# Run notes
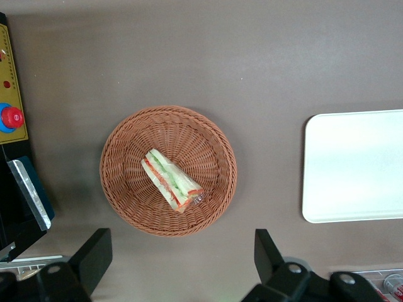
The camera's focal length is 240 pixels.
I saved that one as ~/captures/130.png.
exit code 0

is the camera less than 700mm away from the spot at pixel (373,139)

yes

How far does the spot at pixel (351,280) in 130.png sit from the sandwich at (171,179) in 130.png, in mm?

407mm

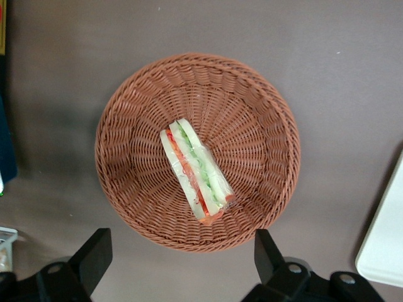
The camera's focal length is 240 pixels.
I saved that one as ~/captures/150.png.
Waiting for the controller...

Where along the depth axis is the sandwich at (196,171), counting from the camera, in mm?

313mm

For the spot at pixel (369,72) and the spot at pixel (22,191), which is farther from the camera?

the spot at pixel (22,191)

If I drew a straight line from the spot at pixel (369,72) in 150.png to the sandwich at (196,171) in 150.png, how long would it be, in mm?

290mm

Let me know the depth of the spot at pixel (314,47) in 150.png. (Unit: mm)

349mm

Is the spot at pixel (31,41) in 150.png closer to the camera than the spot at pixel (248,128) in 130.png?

yes

